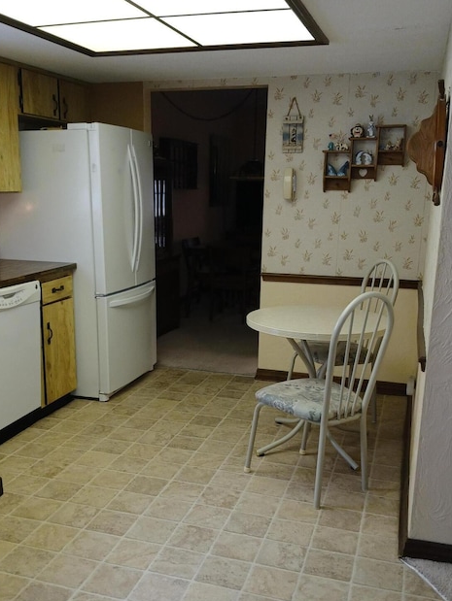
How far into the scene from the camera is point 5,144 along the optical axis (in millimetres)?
3858

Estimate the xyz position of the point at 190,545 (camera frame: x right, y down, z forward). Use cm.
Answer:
(-15, 100, 254)

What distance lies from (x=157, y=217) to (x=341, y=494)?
3.94 metres

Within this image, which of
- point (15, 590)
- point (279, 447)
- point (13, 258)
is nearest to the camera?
point (15, 590)

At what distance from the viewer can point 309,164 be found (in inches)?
180

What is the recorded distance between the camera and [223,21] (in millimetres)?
2960

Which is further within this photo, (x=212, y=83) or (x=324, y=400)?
(x=212, y=83)

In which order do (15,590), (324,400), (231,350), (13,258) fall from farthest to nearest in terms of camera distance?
(231,350)
(13,258)
(324,400)
(15,590)

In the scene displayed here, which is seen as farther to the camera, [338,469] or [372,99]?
[372,99]

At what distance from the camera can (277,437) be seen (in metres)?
3.68

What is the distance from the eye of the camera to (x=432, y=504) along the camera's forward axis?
2438 millimetres

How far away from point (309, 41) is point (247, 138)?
20.4ft

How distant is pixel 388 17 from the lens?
298 centimetres

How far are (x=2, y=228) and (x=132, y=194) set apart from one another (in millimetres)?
890

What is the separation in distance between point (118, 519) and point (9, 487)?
0.64 m

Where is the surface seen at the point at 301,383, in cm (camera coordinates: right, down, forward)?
(39, 42, 326)

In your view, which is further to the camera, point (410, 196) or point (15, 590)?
point (410, 196)

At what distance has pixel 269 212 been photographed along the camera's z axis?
4.71m

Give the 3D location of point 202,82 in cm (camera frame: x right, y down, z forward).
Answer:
(-17, -158, 471)

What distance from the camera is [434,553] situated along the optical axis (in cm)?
245

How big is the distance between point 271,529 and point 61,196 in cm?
246

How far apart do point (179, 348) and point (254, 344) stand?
0.71 meters

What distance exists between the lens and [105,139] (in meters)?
3.99
